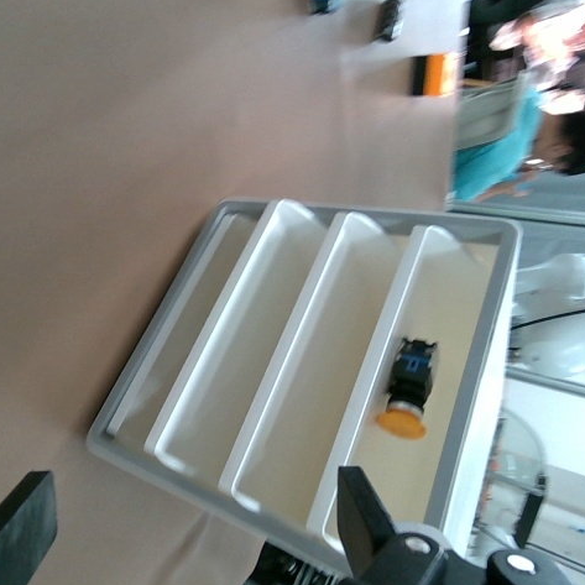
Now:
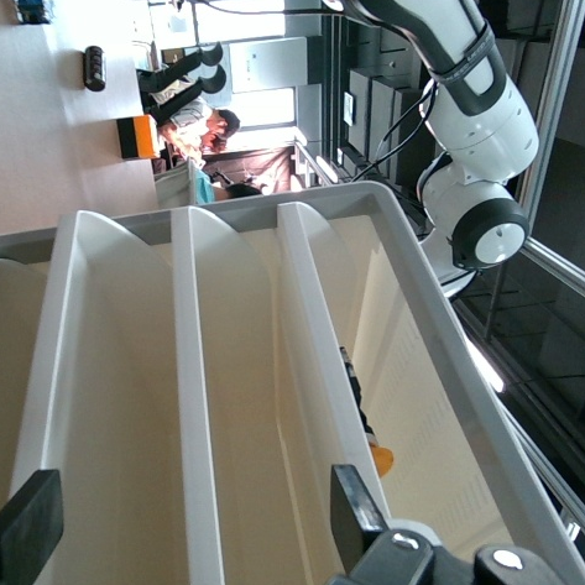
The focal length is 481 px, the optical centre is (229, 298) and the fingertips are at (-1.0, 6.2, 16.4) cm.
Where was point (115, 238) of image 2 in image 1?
[303, 220]
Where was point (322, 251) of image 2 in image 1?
[449, 265]
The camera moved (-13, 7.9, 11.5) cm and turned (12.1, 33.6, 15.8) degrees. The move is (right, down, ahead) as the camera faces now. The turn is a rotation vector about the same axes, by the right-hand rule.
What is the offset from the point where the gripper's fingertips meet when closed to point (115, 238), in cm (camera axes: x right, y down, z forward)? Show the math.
Match in image 1: (303, 220)
Lens distortion: small
With the camera's turn undone = (303, 220) rotated by (-12.1, -33.6, -15.8) degrees = (-2, 345)
Shift in x = -2 - 115 = -117 px
Pixels from centre = -2 - 229 = -231 px
Depth = (focal length * move right - pixels from centre * move ahead) / shift = (481 * (-13) - (-231) * 11.5) / (-117) = (-6253 - (-2656.5)) / (-117) = -3596.5 / (-117) = 30.7 cm
Right of the camera = (x - centre x) * depth / focal length = (115 - 229) * 30.7 / 481 = -7.3 cm
Down from the camera = (y - centre y) * depth / focal length = (238 - 298) * 30.7 / 481 = -3.8 cm
From the fingertips = (right, down, depth) - fingertips = (-7.3, -3.8, 30.7) - (-1.0, 6.2, 16.4) = (-6.3, -10.0, 14.3) cm
Would the fingertips close on that exact spot? no
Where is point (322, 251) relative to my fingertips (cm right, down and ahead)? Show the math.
Match in image 1: (449, 265)
Lens distortion: small
With the camera's turn undone = (449, 265) rotated by (-12.1, -33.6, -15.8) degrees = (153, 351)
Shift in x = 153 - 322 = -169 px
Pixels from centre = 153 - 229 = -76 px
Depth = (focal length * move right - pixels from centre * move ahead) / shift = (481 * (-13) - (-76) * 11.5) / (-169) = (-6253 - (-874)) / (-169) = -5379 / (-169) = 31.8 cm
Right of the camera = (x - centre x) * depth / focal length = (322 - 229) * 31.8 / 481 = 6.1 cm
Down from the camera = (y - centre y) * depth / focal length = (251 - 298) * 31.8 / 481 = -3.1 cm
From the fingertips = (right, down, depth) - fingertips = (6.1, -3.1, 31.8) - (-1.0, 6.2, 16.4) = (7.1, -9.3, 15.4) cm
Would the fingertips close on that exact spot? no
